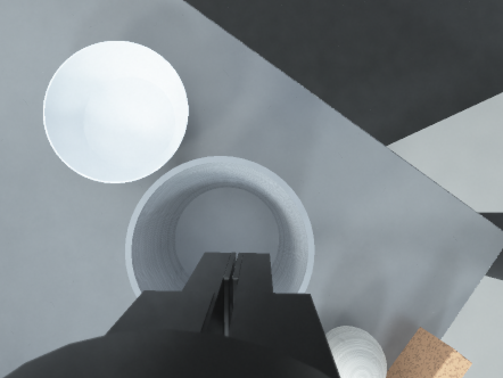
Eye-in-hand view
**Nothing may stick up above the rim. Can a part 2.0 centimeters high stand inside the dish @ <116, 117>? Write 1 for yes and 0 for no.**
1

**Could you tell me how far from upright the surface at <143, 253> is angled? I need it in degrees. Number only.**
4

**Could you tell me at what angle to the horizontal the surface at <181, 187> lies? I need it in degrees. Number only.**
83

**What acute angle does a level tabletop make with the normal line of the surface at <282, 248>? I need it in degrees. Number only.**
13

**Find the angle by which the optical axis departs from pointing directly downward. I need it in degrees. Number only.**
4

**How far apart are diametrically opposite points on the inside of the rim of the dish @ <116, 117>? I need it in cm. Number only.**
13.6

